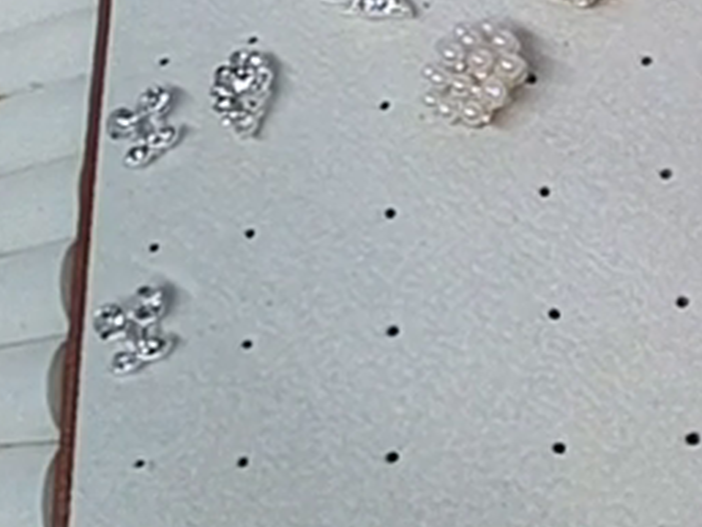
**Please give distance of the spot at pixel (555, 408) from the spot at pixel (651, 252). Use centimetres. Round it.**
2 cm

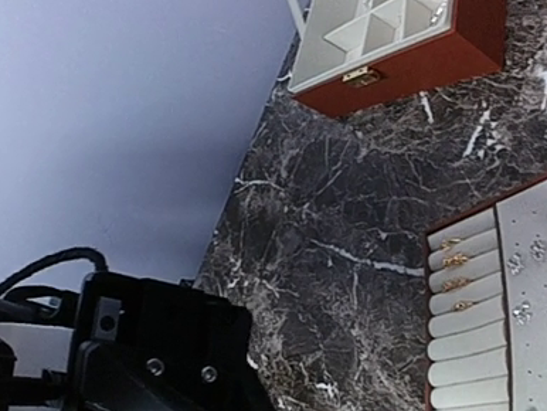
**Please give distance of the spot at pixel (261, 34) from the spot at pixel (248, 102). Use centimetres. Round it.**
11 cm

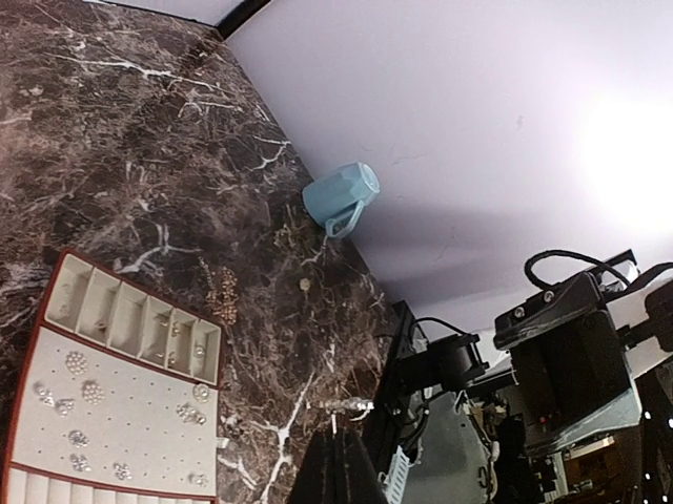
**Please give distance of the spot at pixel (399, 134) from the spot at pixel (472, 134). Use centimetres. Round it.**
14 cm

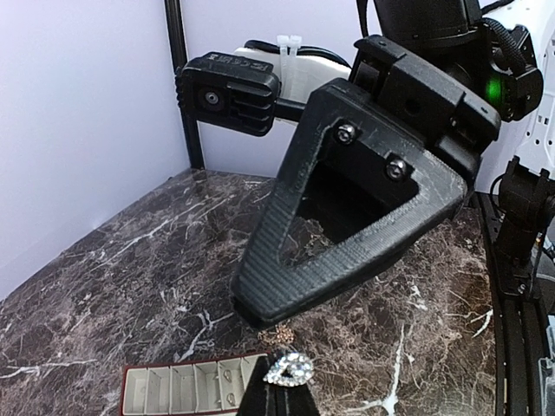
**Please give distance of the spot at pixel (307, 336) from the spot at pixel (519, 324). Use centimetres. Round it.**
27 cm

